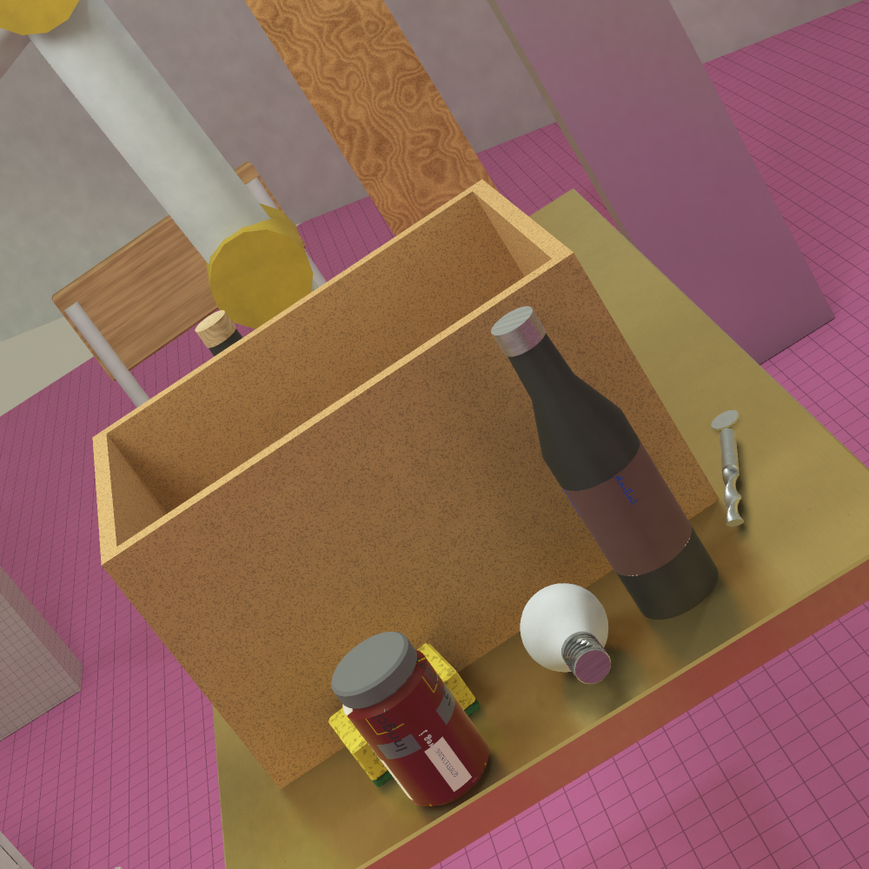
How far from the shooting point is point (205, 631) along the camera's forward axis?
3.814ft

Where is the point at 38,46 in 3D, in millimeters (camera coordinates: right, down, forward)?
(-367, -360, 1562)

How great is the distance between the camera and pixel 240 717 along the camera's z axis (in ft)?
3.90

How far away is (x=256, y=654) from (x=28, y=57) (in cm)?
500.8

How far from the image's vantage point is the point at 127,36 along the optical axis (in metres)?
1.58

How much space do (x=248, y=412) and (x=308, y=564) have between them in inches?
9.81

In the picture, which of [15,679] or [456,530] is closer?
[456,530]

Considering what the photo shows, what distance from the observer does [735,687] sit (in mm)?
2457

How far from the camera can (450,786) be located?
1.08m

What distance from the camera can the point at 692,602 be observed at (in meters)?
1.12

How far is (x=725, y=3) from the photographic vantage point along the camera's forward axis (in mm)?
4706

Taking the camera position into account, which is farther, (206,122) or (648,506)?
(206,122)

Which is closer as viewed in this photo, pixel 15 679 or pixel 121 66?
pixel 121 66

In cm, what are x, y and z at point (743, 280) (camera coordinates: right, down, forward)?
(57.5, -28.7, 313.4)

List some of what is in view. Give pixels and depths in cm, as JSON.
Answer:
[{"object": "bulb", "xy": [567, 632], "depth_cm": 109.5}, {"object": "jar", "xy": [410, 719], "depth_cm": 105.7}]

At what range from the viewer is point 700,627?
1099 mm

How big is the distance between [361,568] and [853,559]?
33.4 cm

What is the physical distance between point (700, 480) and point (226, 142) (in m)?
4.69
